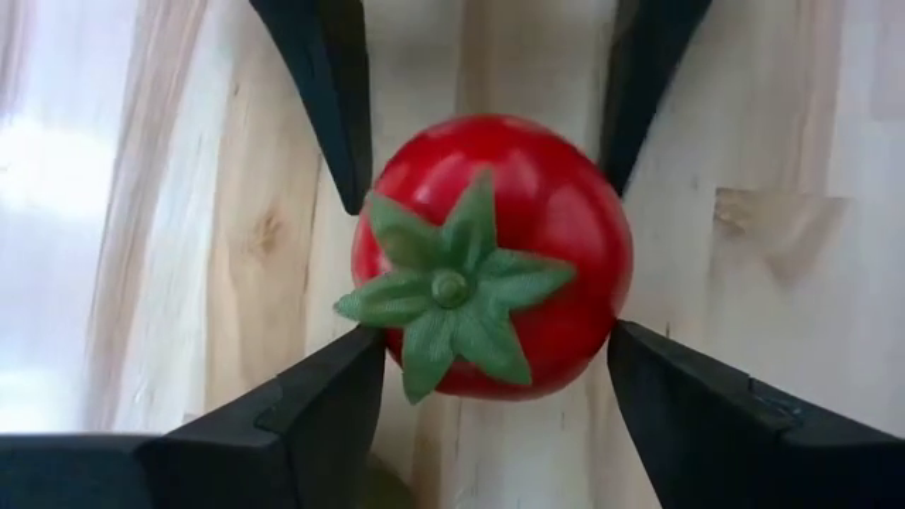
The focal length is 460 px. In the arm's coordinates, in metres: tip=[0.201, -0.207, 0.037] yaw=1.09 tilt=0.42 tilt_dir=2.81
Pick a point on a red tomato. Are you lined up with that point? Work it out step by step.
Red tomato: pixel (560, 218)
Going straight down, the gripper lands at: (498, 338)
Offset right in the picture: about 0.013 m
Offset up in the picture: about 0.026 m
Picture right, in the arm's axes = (cos(yaw), sin(yaw)) = (cos(1.09), sin(1.09)) = (0.462, 0.887)
Picture up, in the arm's axes = (-sin(yaw), cos(yaw)) = (-0.887, 0.462)
Move = offset right * picture right + offset up * picture up = 0.013 * (0.462, 0.887) + 0.026 * (-0.887, 0.462) = (-0.017, 0.024) m
Target = tip + move = (0.201, -0.207) + (-0.017, 0.024) = (0.184, -0.183) m
Distance to move = sqrt((-0.017)^2 + 0.024^2) = 0.029 m
Lined up (within 0.02 m)? 0.029 >= 0.02, so no
